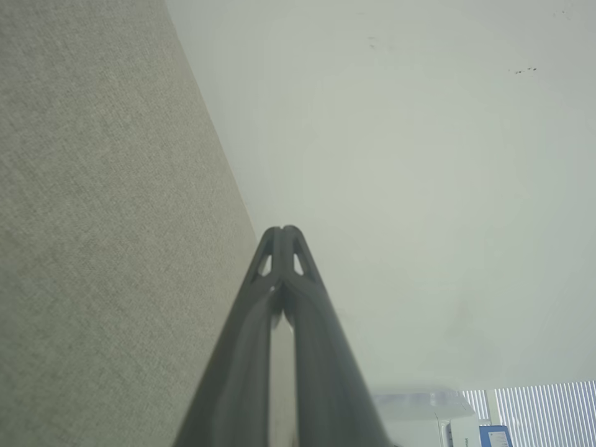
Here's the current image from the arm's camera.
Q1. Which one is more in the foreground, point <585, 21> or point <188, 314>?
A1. Point <188, 314>.

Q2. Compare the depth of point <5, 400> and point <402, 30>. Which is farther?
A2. Point <402, 30>.

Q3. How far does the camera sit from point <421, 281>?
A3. Around 831 mm.

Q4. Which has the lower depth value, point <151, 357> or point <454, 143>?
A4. Point <151, 357>.

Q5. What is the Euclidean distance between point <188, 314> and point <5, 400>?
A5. Around 138 mm.

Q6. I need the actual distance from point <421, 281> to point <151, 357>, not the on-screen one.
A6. Around 758 mm.

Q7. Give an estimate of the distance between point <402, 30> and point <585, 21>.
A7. Around 304 mm.

